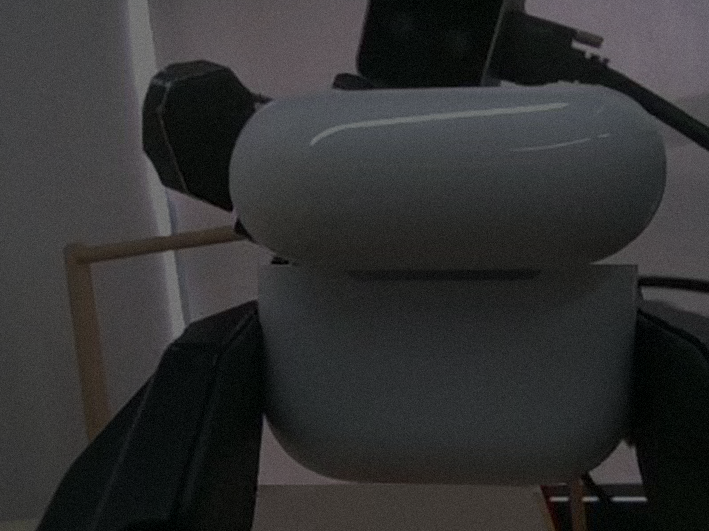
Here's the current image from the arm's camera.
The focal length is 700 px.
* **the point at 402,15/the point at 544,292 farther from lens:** The point at 402,15.
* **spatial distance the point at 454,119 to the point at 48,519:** 57 millimetres.
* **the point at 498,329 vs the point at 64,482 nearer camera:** The point at 64,482.
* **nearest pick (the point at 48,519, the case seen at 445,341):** The point at 48,519.
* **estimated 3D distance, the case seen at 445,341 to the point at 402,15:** 144 millimetres.
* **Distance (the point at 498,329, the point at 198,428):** 39 millimetres.
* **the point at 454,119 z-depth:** 78 millimetres.
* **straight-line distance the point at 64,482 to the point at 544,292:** 58 millimetres.
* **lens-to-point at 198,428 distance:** 67 millimetres.
